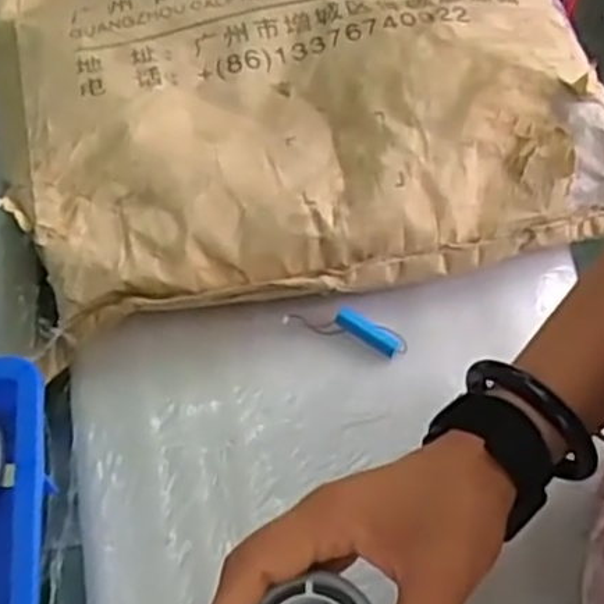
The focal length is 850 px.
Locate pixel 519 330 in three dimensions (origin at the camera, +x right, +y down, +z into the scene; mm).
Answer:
(155, 20, 614)

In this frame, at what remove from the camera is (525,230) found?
2.002 feet

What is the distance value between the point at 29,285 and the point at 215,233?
0.154 meters

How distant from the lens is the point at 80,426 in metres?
0.573

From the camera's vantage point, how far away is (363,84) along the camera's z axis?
1.973 ft

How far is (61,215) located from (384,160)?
0.225 m

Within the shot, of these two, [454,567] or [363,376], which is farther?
[363,376]

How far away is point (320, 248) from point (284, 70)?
14.4 cm

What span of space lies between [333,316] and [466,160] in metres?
0.144

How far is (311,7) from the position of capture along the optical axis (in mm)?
648

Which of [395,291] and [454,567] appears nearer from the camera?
[454,567]

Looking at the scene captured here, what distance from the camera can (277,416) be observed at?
1.910 ft

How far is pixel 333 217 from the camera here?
0.580m

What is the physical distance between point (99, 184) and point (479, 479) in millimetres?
346

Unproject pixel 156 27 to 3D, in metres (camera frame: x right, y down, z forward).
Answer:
(-0.112, -0.211, 0.644)

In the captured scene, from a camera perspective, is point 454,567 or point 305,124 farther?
point 305,124

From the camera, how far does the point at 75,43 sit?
2.104ft

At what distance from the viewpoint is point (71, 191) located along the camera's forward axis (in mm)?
581

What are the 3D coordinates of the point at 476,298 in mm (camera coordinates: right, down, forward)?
(127, -3, 625)

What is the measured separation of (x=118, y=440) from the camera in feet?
1.860

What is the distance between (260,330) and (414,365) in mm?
111
